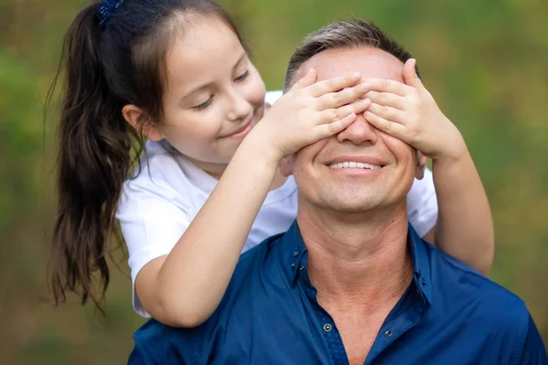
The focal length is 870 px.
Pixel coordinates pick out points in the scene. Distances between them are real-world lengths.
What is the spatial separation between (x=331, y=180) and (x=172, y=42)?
0.82 metres

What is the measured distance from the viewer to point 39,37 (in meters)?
5.38

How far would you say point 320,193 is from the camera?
2422mm

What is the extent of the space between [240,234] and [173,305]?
276 mm

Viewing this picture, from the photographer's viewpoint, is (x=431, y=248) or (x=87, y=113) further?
(x=87, y=113)

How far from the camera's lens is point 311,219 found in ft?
8.38

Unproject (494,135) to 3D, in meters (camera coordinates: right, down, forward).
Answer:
(1.39, -0.30, 5.44)

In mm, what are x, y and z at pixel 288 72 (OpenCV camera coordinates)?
(45, -348, 2732)

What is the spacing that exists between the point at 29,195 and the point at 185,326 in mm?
3086

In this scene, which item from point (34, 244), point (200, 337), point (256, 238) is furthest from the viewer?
point (34, 244)

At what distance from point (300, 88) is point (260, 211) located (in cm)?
77

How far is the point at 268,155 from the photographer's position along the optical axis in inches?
96.3

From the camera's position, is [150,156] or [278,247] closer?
[278,247]

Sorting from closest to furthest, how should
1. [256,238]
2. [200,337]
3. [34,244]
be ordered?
[200,337], [256,238], [34,244]

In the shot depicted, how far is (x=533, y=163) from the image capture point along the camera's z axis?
17.6ft

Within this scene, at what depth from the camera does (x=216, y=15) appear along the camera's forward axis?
2992 millimetres

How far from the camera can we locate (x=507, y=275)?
500 cm

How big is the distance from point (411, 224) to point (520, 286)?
8.14 ft

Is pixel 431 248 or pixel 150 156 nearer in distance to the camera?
pixel 431 248

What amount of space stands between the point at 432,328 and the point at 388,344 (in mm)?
137

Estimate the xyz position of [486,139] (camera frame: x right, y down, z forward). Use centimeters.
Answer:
(132, -27, 540)

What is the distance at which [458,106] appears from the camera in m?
5.49

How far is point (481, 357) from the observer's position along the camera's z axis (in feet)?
7.95
